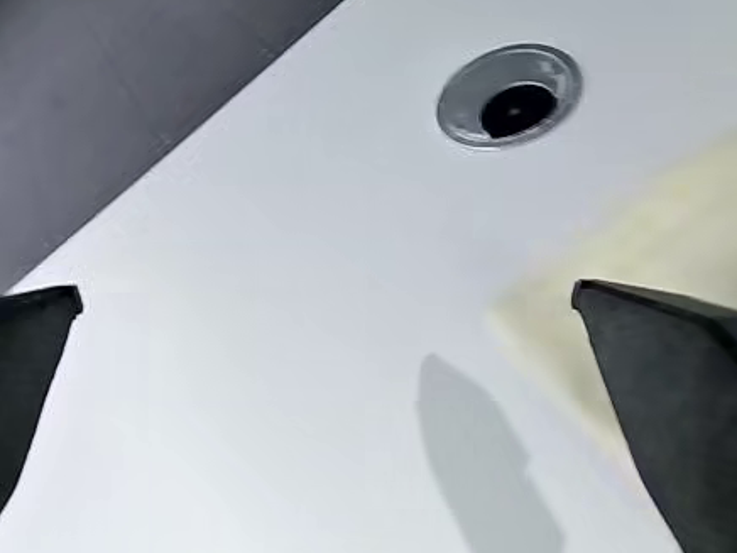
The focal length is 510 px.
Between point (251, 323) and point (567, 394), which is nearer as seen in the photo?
point (567, 394)

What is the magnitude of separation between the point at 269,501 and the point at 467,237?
129 millimetres

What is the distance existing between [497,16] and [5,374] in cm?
28.0

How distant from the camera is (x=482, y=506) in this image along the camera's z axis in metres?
0.156

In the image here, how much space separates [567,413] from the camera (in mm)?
160

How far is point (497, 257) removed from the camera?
0.201 metres

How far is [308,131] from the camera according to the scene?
294mm

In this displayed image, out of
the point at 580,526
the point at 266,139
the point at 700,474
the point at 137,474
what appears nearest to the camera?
the point at 700,474

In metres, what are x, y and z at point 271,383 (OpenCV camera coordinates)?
(-0.042, 0.046, 0.217)

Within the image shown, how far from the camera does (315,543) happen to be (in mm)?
173

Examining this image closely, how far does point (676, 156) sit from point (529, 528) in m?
0.142

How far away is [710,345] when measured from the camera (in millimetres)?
61

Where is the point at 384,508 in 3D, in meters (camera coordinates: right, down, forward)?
(0.005, 0.077, 0.169)

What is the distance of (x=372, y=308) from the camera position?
0.214 meters

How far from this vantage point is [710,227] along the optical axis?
0.171m

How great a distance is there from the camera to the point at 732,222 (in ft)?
0.556

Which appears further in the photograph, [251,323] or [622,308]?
[251,323]

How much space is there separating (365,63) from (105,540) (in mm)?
275

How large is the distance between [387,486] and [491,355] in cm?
5.7

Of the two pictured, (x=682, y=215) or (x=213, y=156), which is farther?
(x=213, y=156)

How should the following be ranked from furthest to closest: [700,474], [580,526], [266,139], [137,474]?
[266,139] > [137,474] > [580,526] > [700,474]

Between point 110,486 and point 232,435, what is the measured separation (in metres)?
0.065

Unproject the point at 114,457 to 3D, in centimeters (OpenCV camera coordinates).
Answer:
(-11.7, 8.3, 23.3)
